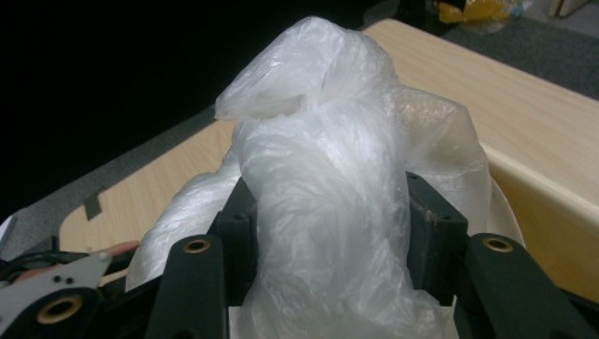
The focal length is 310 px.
(1) Is the gap between the camera and the spot at (219, 67) smaller than 50 cm?
Solution: nope
(2) Given the spot at (116, 177) and the spot at (570, 153), return the one closer to the camera. Answer in a sentence.
Solution: That's the spot at (570, 153).
(3) Give me the difference in range between the spot at (572, 88) and the spot at (396, 27), the first being farther. Tell me briefly.
Solution: Around 58.8 cm deeper.
(4) From this vantage point, how far off is the spot at (561, 69)? Tell me briefly.
Solution: Depth: 113.8 cm.
